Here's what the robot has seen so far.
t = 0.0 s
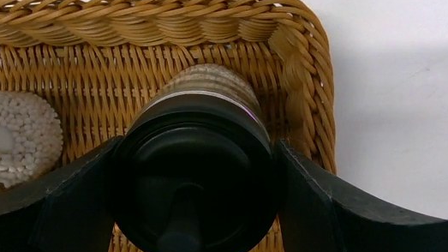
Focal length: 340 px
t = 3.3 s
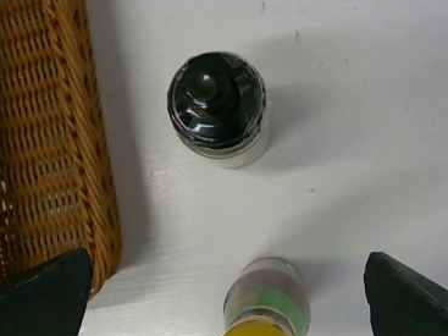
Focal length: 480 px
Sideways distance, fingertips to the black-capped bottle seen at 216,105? Left by 10 millimeters
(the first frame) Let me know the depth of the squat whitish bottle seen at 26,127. ~195 millimeters
